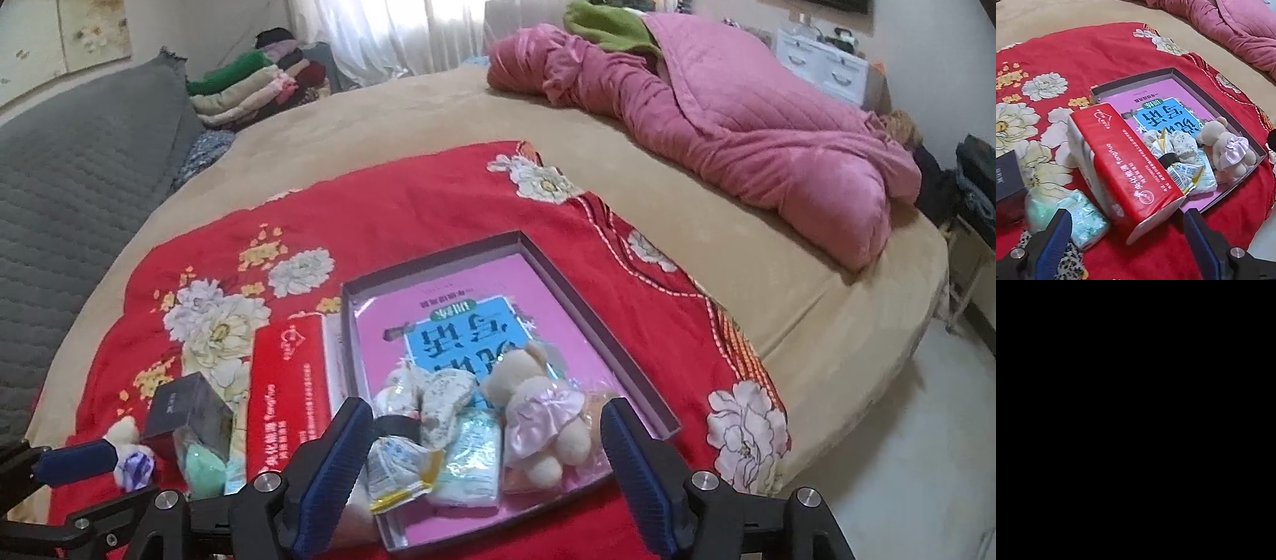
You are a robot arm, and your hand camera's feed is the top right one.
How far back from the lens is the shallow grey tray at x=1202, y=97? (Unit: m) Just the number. 0.440
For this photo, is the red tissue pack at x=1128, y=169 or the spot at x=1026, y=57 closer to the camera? red tissue pack at x=1128, y=169
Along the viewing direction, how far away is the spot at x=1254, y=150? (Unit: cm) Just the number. 36.2
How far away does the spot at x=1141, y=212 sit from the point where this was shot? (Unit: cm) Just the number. 19.7
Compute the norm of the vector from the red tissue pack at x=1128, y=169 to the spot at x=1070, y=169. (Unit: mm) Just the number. 125
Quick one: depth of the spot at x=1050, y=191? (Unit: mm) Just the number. 288
